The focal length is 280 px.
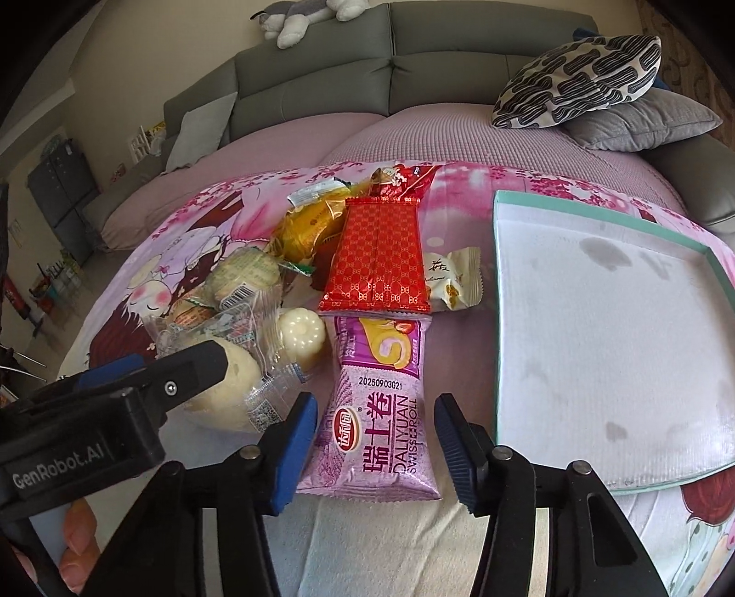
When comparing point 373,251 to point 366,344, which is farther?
point 373,251

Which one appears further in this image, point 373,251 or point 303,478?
point 373,251

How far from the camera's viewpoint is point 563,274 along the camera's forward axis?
178 millimetres

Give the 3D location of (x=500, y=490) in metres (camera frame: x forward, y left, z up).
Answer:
(0.062, -0.035, -0.046)

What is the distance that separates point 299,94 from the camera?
2.552 feet

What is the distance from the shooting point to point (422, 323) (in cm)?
15.5

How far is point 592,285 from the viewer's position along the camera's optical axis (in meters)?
0.167

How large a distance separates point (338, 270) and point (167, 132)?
207.3 centimetres

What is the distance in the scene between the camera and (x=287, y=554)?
10.4 cm

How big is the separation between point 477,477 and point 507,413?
75 millimetres

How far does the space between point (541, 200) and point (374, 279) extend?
177mm

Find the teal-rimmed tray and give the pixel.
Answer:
[504, 294]

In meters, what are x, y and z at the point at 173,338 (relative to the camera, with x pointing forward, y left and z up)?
(0.131, 0.112, -0.008)

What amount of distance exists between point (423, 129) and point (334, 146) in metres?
0.237

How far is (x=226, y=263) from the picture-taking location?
182 mm

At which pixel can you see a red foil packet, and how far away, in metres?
(379, 253), 0.172 metres

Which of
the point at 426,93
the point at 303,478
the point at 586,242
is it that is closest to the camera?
the point at 303,478

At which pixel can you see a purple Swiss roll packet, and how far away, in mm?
[379,404], 116 mm

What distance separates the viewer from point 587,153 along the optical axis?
0.304 meters

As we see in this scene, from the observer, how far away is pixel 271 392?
134mm
